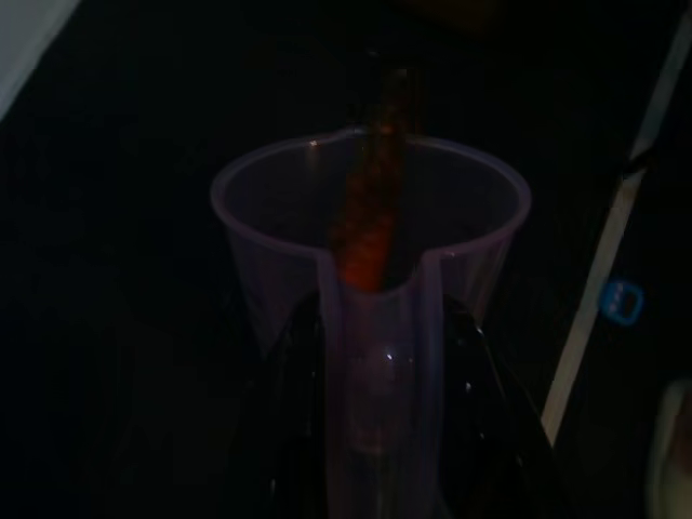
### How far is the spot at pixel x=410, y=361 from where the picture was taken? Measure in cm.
about 8.4 cm

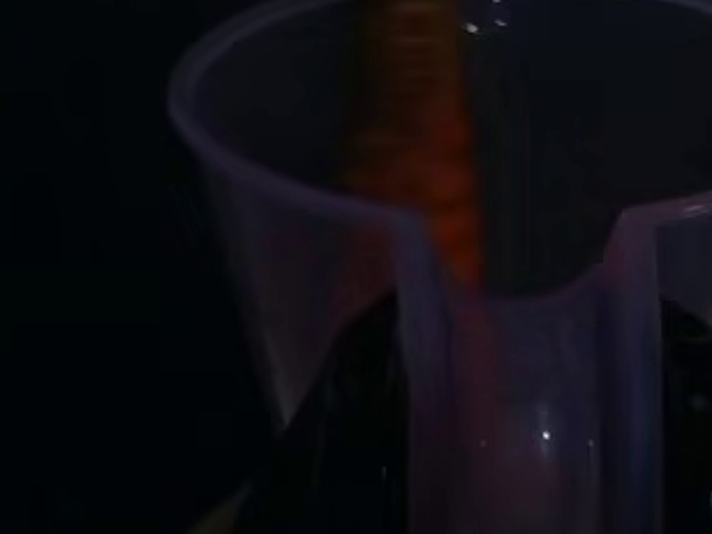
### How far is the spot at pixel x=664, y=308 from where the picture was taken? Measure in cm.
about 8.6 cm

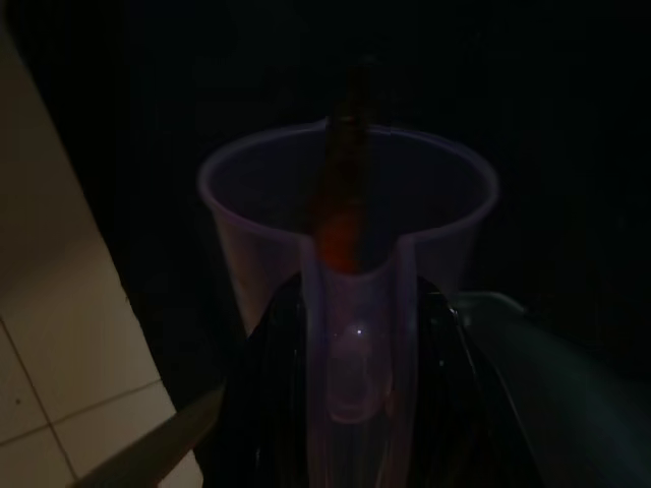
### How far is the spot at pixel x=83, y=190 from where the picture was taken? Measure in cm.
about 45.4 cm

